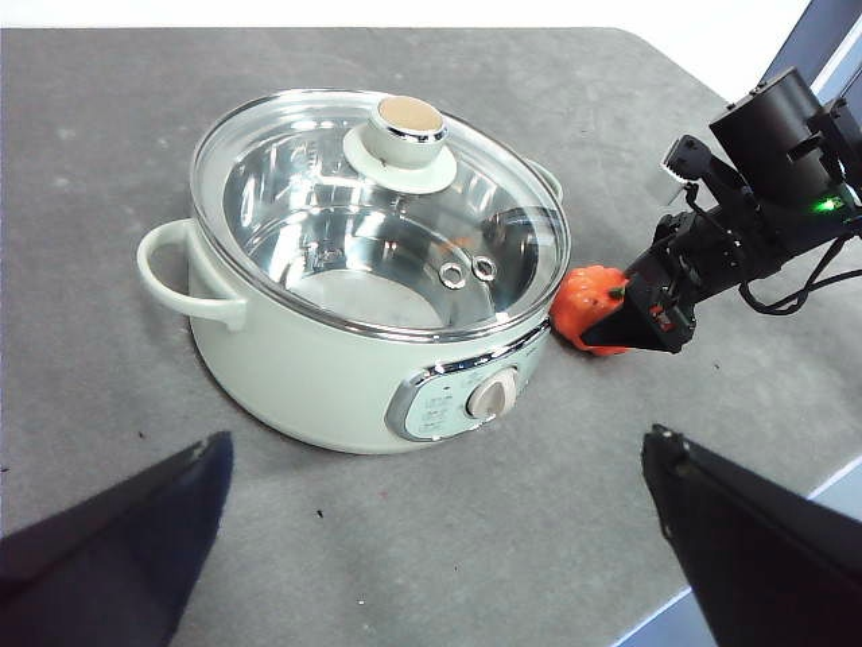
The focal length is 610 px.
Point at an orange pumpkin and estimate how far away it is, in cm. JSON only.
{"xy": [590, 293], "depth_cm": 50.6}
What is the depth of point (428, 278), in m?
0.511
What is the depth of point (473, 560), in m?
0.389
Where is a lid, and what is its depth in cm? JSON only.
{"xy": [396, 245], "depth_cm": 51.1}
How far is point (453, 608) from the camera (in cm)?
36.6
